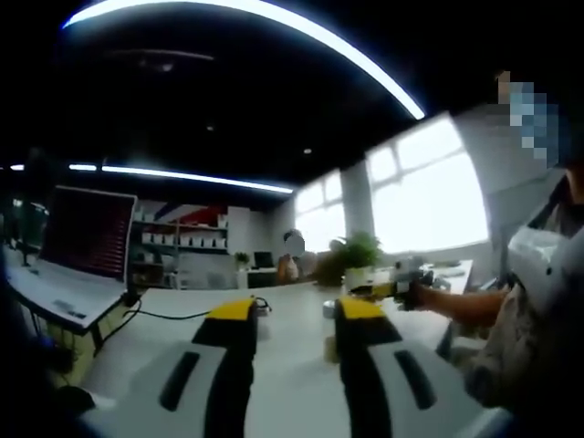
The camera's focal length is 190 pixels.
the white counter at <292, 320> z distance from camera (m) ... 0.57
distance camera to point <423, 224> (m) ... 2.18
Distance (point <364, 103>, the white counter at <292, 320>) (m) ... 2.88
estimated depth of point <380, 158> (m) ... 2.86
camera depth of point <425, 307> (m) ... 0.35
point <297, 285>-point <312, 186> closer to camera ... point <297, 285>
3D distance between point <425, 307> and point <260, 182> (m) ... 4.83
